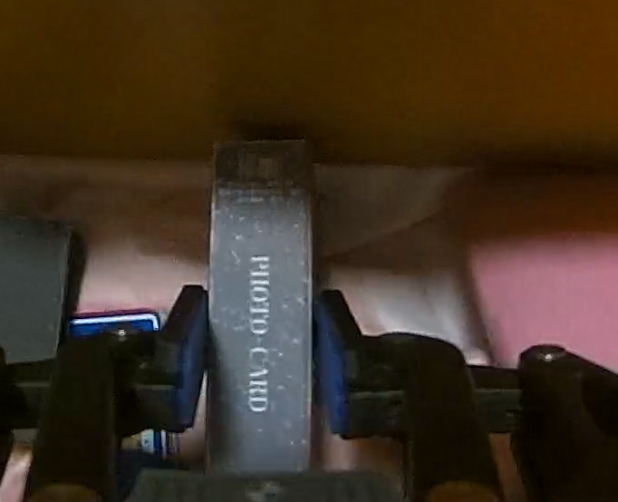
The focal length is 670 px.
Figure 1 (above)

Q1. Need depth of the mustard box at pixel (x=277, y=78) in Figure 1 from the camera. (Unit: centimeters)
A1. approximately 13.3 cm

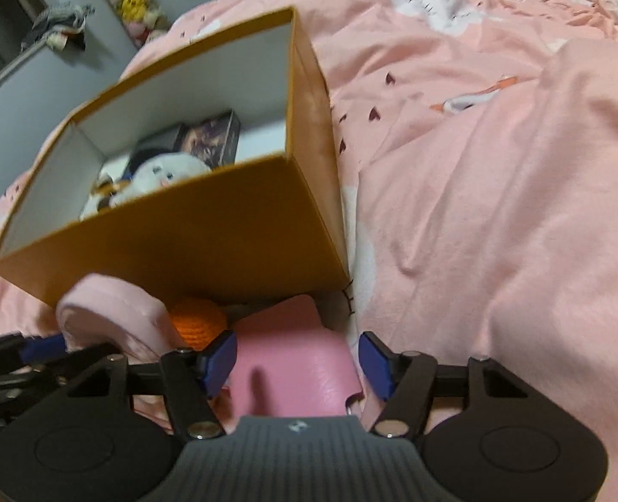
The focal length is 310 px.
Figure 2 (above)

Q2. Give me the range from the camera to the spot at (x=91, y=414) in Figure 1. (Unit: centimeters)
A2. approximately 7.5 cm

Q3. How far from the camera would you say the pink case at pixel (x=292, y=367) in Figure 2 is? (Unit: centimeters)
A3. approximately 18.0 cm

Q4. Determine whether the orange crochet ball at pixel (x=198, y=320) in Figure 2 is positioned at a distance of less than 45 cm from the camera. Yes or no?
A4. yes

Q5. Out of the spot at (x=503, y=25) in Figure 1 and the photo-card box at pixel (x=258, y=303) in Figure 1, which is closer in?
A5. the spot at (x=503, y=25) in Figure 1

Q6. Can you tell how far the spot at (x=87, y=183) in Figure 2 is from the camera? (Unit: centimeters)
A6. approximately 32.4 cm

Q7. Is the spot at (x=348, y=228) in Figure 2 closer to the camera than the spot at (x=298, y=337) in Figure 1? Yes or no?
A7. no

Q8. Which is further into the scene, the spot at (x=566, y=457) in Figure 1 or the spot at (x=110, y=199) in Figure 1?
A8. the spot at (x=110, y=199) in Figure 1

